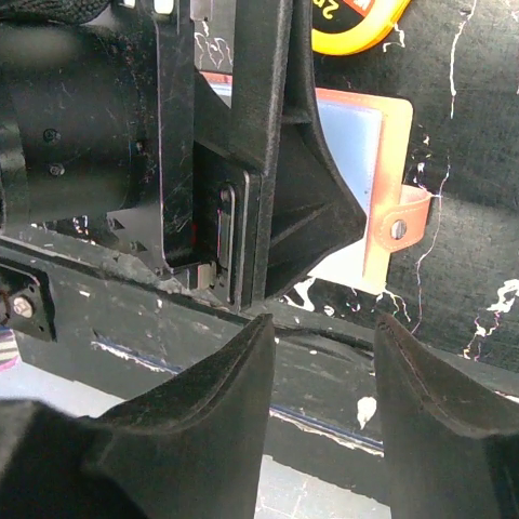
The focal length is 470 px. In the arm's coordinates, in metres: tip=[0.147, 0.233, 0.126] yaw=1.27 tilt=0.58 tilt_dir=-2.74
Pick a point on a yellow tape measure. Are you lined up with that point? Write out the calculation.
Yellow tape measure: pixel (351, 37)
Spot straight below the gripper: (401, 222)
Error right in the picture ≈ -0.024 m
Error up in the picture ≈ 0.084 m
Picture right, in the arm's axes = (cos(yaw), sin(yaw)) = (cos(1.27), sin(1.27)) = (0.296, 0.955)
Picture up, in the arm's axes = (-sin(yaw), cos(yaw)) = (-0.955, 0.296)
Move = error right × picture right + error up × picture up = -0.024 × (0.296, 0.955) + 0.084 × (-0.955, 0.296) = (-0.087, 0.002) m
Goal = tip + move = (0.147, 0.233) + (-0.087, 0.002) = (0.060, 0.235) m
Length of the move = √((-0.087)² + 0.002²) = 0.087 m
Lined up (within 0.02 m)? 0.087 ≥ 0.02, so no
